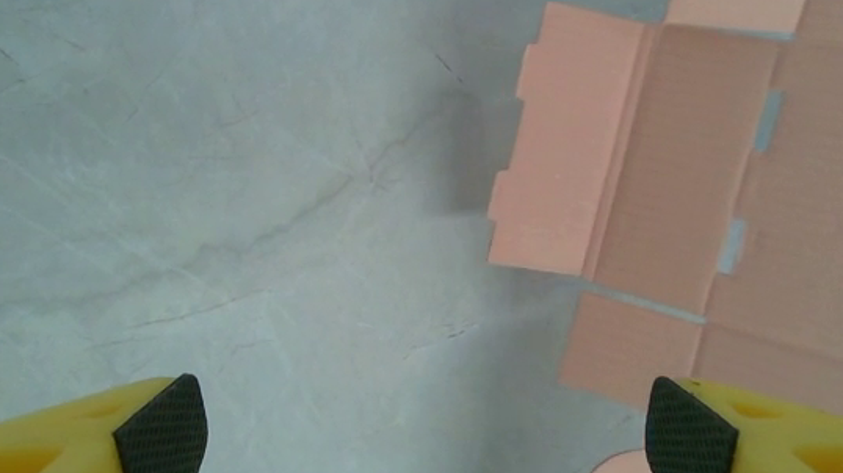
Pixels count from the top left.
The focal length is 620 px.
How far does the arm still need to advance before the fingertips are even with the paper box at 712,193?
Approx. 10.8 cm
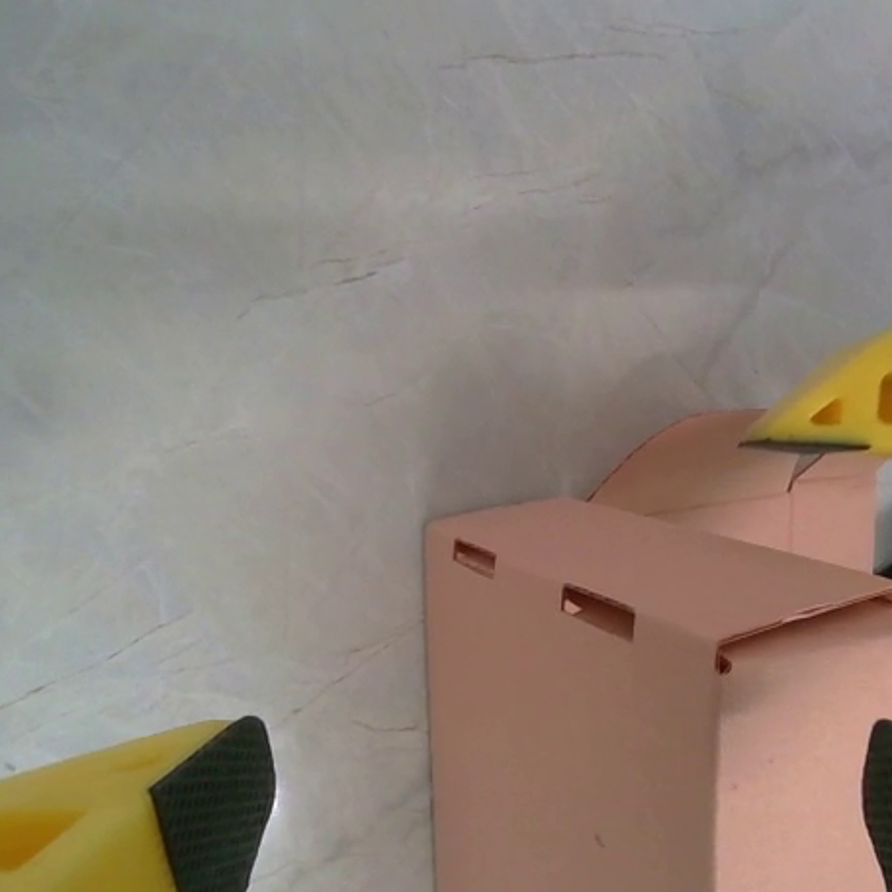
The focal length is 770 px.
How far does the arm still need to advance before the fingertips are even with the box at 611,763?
Approx. 2.2 cm
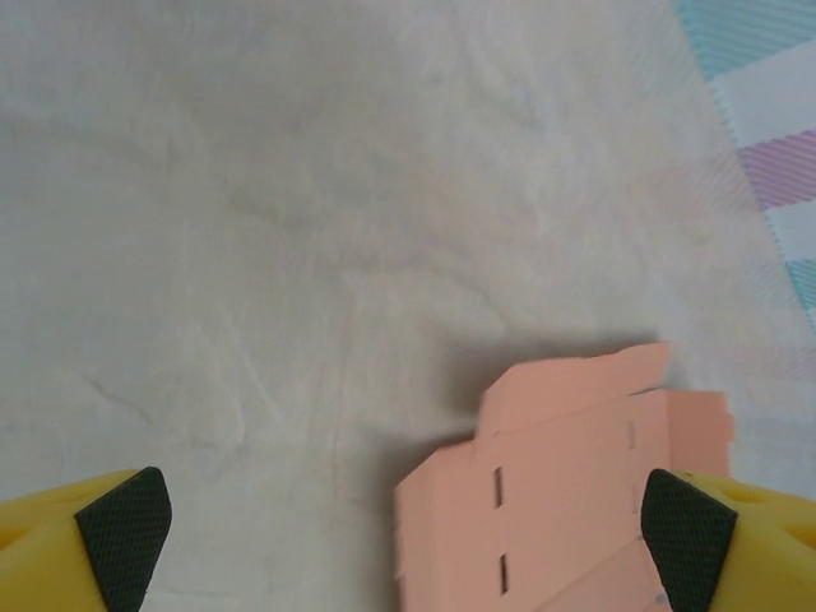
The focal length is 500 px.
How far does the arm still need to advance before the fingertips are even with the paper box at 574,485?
Approx. 15.8 cm
